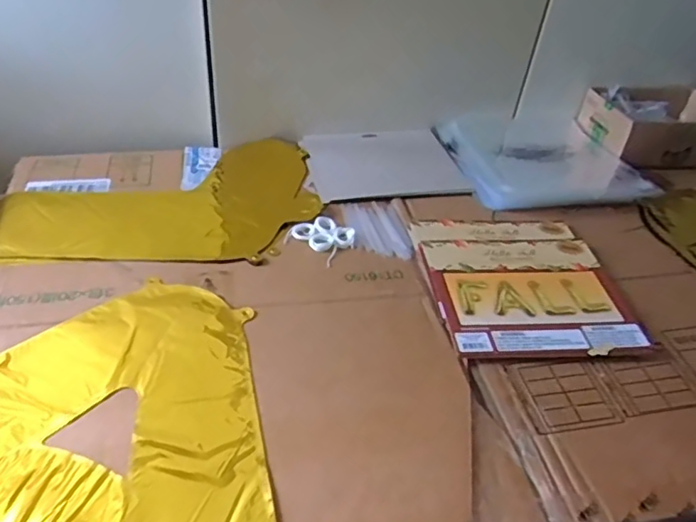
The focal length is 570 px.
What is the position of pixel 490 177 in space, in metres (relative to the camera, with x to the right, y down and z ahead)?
(0.201, -0.119, 0.815)

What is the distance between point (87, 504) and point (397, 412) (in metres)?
0.252

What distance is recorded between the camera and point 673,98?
1122 mm

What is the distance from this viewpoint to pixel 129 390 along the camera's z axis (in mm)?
475

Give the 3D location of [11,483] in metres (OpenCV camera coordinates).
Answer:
(-0.248, 0.164, 0.406)

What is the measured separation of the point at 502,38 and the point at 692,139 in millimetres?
373

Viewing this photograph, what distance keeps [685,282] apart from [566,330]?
220mm

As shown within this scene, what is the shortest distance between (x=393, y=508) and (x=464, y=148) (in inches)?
23.32

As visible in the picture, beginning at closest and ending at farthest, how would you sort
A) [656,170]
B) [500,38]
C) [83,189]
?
[83,189] < [500,38] < [656,170]

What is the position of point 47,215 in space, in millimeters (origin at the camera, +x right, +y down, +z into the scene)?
(-353, -53, 650)

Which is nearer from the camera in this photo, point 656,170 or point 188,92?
point 188,92

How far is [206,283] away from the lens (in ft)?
1.933

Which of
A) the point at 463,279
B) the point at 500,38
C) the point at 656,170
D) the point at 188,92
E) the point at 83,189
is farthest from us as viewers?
the point at 656,170

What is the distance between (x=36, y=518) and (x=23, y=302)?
227 mm

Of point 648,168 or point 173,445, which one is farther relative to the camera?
point 648,168

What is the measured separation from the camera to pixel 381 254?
661 mm

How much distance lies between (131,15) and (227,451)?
0.574 meters

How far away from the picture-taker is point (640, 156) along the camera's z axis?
96.9 centimetres

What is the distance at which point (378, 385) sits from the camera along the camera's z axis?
51.4cm

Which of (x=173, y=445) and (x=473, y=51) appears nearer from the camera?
(x=173, y=445)

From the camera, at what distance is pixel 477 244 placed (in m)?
0.688

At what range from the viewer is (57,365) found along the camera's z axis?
48.0 cm

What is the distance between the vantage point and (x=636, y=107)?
3.368ft
